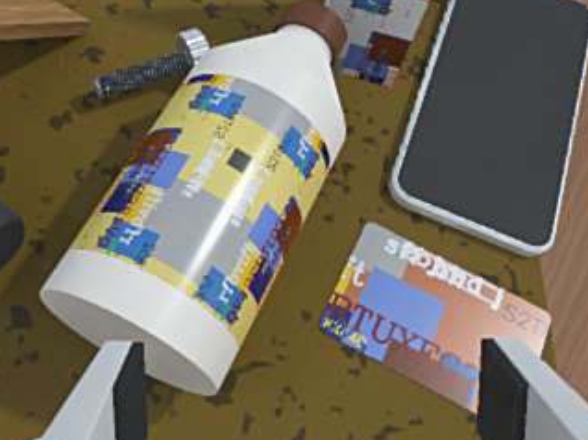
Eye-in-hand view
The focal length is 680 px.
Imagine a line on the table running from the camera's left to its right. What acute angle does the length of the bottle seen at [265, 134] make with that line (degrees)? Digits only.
65
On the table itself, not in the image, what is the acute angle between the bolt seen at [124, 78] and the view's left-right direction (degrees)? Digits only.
28
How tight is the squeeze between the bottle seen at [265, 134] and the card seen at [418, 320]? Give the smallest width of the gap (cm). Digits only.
3.2
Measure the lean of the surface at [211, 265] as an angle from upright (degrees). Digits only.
64
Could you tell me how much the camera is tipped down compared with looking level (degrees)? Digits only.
64
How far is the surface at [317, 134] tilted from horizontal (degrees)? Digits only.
46
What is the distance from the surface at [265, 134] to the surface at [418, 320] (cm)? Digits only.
10.6
